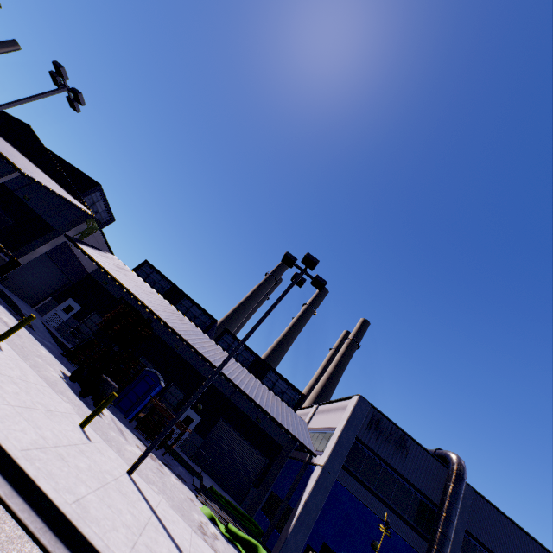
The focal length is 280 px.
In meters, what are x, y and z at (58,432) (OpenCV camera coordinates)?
(-5.36, 3.83, 6.79)

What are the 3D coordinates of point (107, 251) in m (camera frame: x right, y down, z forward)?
(-16.00, -2.41, 26.19)

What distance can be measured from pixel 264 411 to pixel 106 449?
1129cm

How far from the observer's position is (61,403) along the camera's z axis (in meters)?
8.96

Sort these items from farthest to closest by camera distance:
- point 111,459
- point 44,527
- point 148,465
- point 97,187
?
1. point 97,187
2. point 148,465
3. point 111,459
4. point 44,527

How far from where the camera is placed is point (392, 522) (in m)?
16.0

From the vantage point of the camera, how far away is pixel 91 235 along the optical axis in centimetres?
2336

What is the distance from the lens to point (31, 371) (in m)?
9.30

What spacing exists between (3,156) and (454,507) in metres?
33.0

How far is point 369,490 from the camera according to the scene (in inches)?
649

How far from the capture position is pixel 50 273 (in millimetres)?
22719

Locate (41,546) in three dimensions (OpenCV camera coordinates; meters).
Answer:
(-3.29, 3.77, 3.86)

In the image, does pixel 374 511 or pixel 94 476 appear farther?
pixel 374 511

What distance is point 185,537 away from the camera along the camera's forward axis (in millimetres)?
7527

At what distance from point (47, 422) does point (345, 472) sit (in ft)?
52.9

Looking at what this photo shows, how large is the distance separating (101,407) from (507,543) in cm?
2443

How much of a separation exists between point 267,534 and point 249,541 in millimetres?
4710

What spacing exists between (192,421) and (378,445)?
1417 cm

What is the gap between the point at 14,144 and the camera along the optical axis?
23859mm

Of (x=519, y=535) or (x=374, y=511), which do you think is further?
(x=519, y=535)

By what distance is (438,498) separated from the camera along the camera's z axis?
56.2 ft

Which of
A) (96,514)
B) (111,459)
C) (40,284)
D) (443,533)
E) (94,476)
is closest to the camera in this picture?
(96,514)

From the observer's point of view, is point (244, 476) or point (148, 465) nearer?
point (148, 465)
